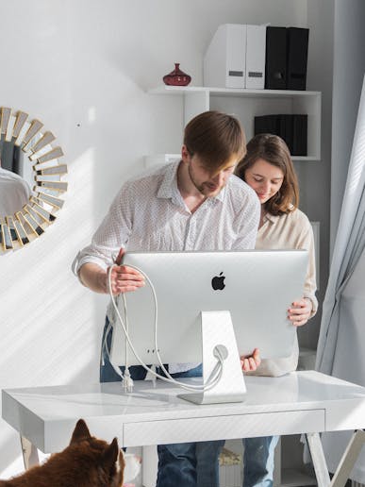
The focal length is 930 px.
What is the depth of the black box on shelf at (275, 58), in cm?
394.9
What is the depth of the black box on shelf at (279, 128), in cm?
402.7
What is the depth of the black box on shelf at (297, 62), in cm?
397.1
